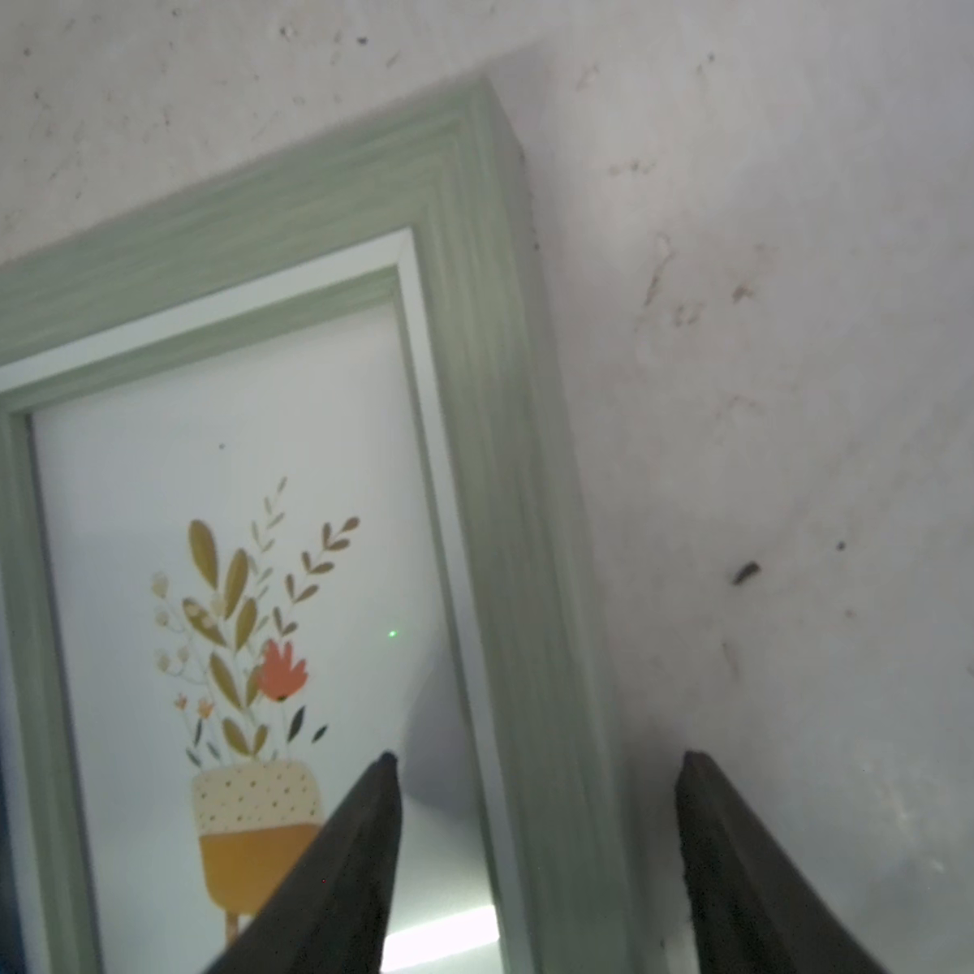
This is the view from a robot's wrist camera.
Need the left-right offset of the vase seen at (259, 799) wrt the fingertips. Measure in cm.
5.8 centimeters to the left
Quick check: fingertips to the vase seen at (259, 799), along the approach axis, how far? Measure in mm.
About 11 millimeters
